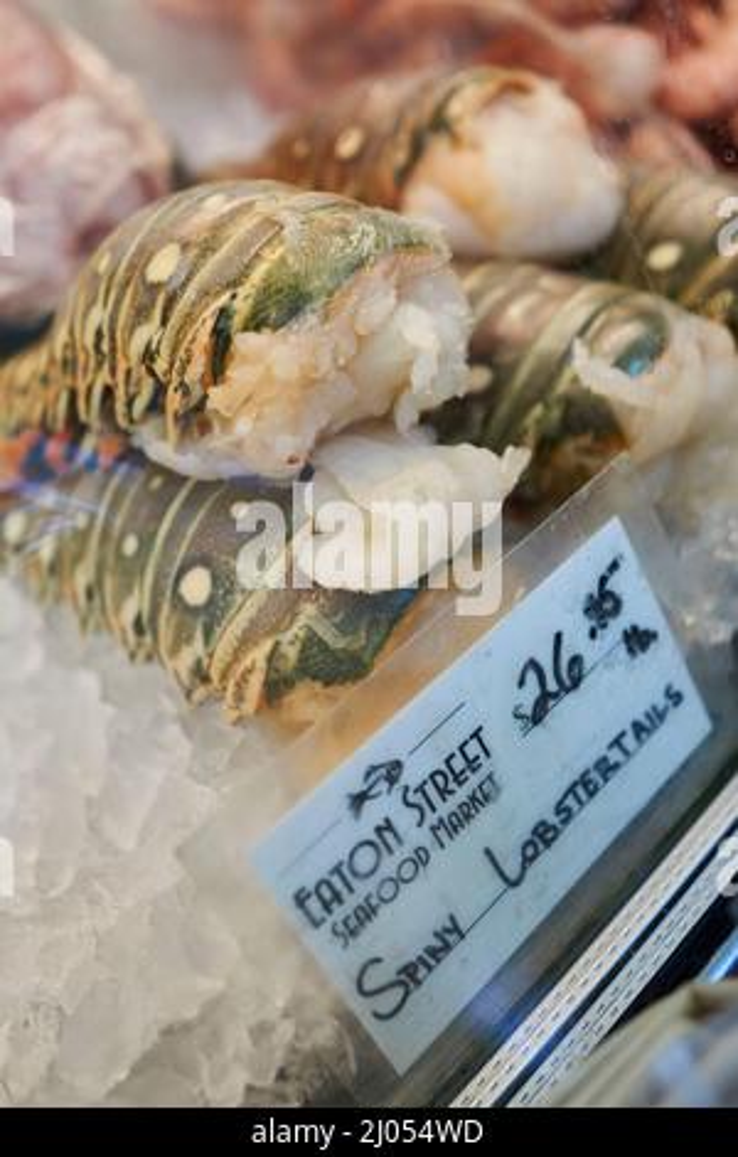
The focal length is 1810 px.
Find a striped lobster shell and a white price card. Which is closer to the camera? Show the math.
Striped lobster shell: pixel (380, 131), depth ~ 47.1 cm
White price card: pixel (485, 796), depth ~ 35.3 cm
Depths: 35.3 < 47.1
Closer: white price card
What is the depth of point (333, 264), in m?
0.357
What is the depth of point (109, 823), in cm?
37.2
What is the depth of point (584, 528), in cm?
36.5
